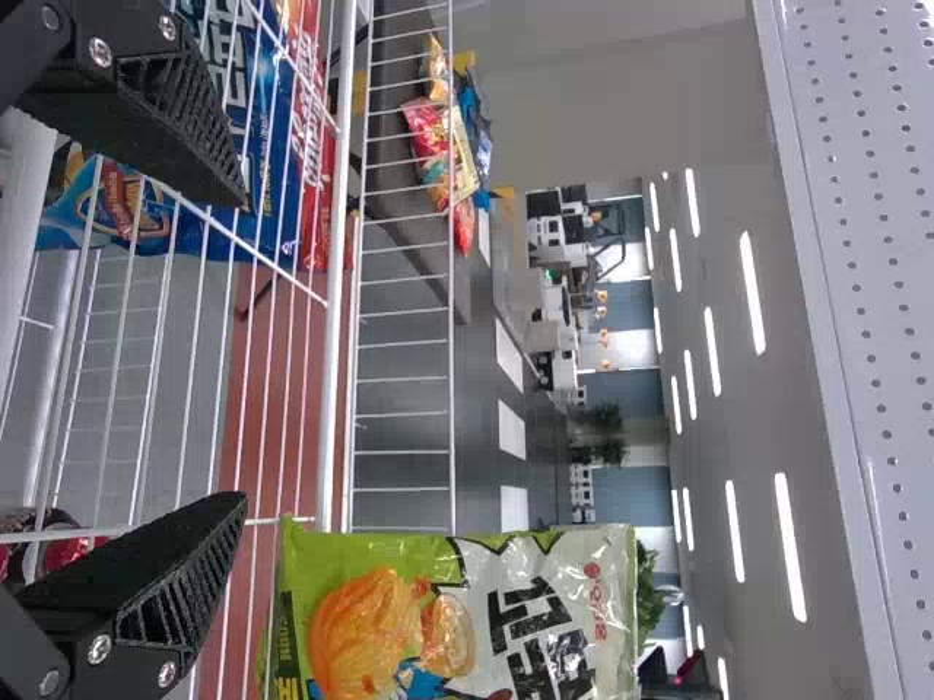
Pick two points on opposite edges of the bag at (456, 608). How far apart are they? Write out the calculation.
Real size ~ 21.7 cm
Opposite edges: (275, 608), (634, 608)
Size in the image = 634 - 275 = 359 px
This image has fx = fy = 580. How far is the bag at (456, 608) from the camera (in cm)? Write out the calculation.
Distance = focal length * real size / size in the image = 580 * 21.7 / 359 = 35.1 cm
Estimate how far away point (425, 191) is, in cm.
134.3
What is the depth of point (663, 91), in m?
1.932
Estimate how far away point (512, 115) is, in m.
2.069
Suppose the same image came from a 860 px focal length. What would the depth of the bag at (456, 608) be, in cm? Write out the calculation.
Distance = focal length * real size / size in the image = 860 * 21.7 / 359 = 52.0 cm
